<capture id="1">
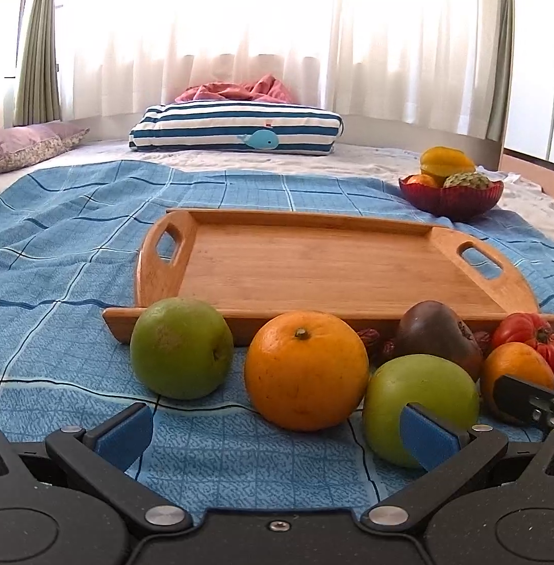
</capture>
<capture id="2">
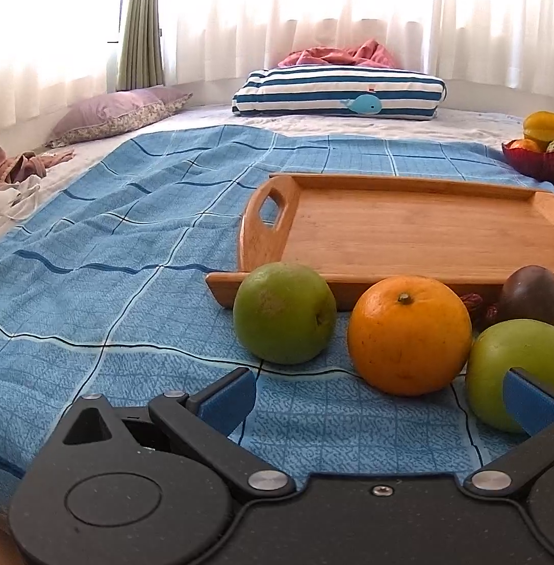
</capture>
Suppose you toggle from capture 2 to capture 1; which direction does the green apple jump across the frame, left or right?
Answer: left
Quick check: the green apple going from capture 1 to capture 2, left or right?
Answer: right
